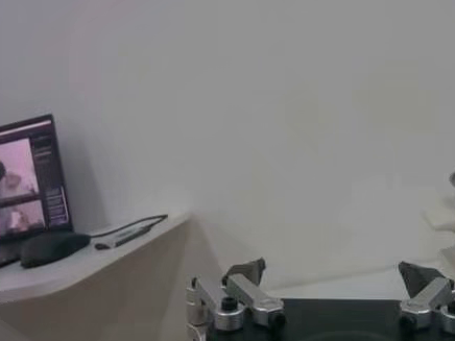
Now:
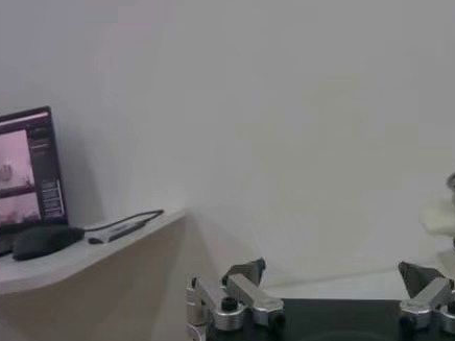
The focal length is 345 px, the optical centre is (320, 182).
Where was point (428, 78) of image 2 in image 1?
[427, 76]
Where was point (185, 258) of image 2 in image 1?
[189, 261]
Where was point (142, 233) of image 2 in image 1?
[148, 237]
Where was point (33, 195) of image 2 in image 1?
[38, 203]
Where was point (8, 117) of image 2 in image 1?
[11, 126]
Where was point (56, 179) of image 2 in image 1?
[60, 187]
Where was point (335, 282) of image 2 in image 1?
[340, 281]
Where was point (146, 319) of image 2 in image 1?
[152, 323]
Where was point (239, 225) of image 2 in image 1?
[243, 228]
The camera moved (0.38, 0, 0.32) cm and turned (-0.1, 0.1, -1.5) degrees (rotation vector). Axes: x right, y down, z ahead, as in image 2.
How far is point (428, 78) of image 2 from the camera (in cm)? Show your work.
Match in image 1: (427, 76)
Lens distortion: small
Without the rotation = (427, 76) rotated by (0.1, -0.1, 1.5) degrees = (429, 78)
Parallax in x = 429 - 428 = 1 px, too small to triangulate
Depth ≈ 67.5 cm
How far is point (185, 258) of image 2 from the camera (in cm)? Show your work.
Match in image 1: (189, 261)
Lens distortion: small
Without the rotation = (189, 261) rotated by (0.1, -0.1, 1.5) degrees = (186, 257)
Parallax in x = 186 - 185 = 1 px, too small to triangulate
Depth ≈ 77.7 cm
